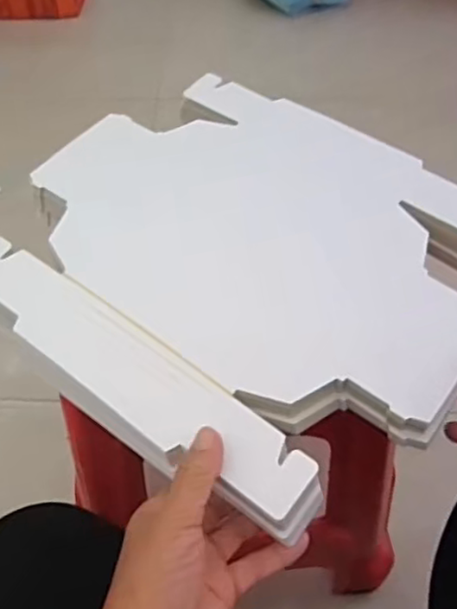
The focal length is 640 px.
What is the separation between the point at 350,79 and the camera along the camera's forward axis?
5.372ft

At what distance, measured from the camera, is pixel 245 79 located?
166.1cm

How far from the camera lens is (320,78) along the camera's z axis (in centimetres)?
165.1

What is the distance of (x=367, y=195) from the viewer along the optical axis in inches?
21.60

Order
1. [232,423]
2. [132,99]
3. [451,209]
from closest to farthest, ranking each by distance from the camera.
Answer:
[232,423]
[451,209]
[132,99]

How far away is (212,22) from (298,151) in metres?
1.25

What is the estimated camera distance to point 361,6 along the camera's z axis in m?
1.66

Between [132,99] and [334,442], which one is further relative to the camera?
[132,99]

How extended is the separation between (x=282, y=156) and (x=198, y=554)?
1.181 ft

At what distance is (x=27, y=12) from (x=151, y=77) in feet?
1.33

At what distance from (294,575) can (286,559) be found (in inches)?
18.64

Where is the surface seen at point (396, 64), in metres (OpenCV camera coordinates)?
(0.429, -0.613, 1.619)

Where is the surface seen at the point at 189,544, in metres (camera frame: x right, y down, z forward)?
(-0.022, 0.133, 0.359)

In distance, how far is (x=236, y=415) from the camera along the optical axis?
0.42 metres

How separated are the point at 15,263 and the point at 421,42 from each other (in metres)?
1.43

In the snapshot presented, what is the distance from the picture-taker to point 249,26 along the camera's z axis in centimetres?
165.3

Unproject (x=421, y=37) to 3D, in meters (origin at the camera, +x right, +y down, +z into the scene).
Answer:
(0.486, -0.676, 1.604)

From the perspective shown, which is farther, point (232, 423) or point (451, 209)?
point (451, 209)

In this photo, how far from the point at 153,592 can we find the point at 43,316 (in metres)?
0.22

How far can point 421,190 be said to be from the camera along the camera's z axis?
53.6cm

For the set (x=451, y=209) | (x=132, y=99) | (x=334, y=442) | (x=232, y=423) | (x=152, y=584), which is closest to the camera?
(x=152, y=584)

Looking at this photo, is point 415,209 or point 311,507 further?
point 415,209

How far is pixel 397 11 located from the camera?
1658 millimetres
